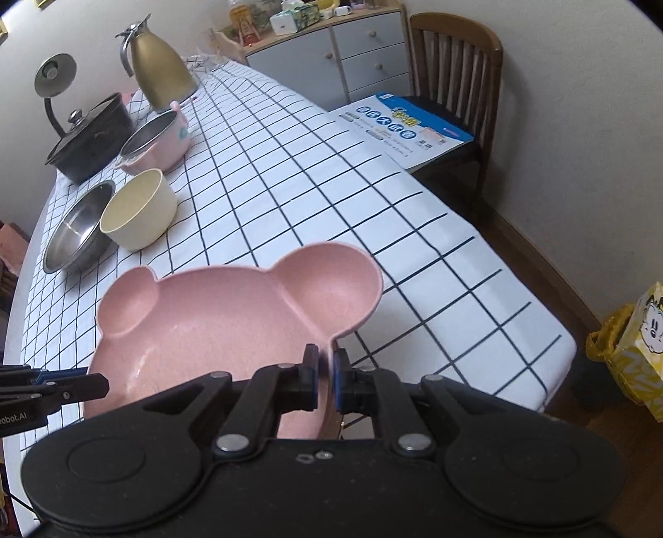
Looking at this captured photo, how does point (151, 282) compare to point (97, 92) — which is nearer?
point (151, 282)

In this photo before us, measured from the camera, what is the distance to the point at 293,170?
0.35 metres

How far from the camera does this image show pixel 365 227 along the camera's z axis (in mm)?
278

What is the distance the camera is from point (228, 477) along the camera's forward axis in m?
0.05

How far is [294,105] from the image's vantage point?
44.4cm

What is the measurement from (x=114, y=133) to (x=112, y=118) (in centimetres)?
3.9

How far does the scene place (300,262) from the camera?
0.18 metres

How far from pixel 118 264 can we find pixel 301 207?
263 mm

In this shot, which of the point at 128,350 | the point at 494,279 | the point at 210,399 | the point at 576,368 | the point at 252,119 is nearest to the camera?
the point at 210,399

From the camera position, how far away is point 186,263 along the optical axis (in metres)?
0.32

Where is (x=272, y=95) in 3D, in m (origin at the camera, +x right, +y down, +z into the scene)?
(-0.099, -0.350, 0.491)

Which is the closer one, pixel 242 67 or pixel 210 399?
pixel 210 399

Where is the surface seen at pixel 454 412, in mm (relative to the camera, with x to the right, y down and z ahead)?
(32, 32, 66)

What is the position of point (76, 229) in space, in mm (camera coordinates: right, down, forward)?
(-446, -95, 412)

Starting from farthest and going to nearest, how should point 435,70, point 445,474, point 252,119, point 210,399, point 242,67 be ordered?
1. point 435,70
2. point 242,67
3. point 252,119
4. point 210,399
5. point 445,474

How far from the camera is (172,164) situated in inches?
16.90

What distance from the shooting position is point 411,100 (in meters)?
0.91

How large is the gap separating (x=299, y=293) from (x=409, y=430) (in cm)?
12.5

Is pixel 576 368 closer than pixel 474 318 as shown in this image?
No

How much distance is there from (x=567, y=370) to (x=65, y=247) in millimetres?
686

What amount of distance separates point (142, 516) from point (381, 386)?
71 mm

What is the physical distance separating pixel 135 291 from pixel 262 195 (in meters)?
0.19

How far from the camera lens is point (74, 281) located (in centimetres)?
37.1
